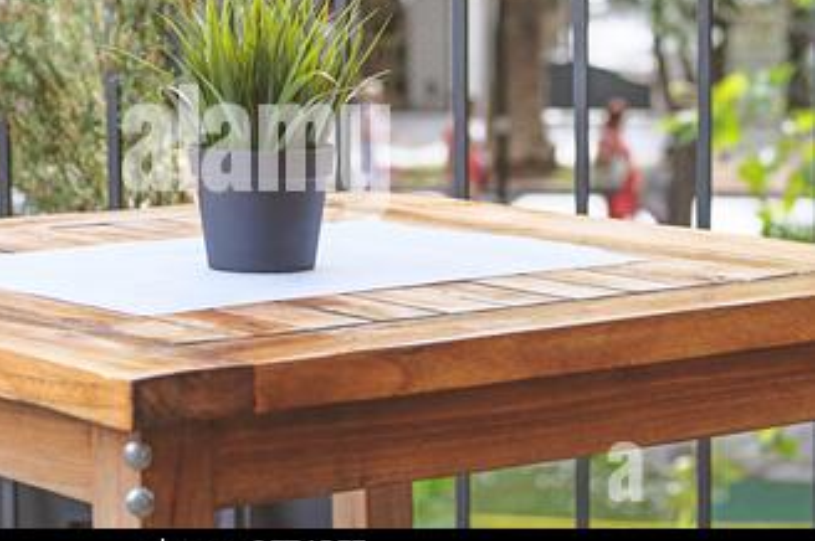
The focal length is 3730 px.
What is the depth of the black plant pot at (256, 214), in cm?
258.3
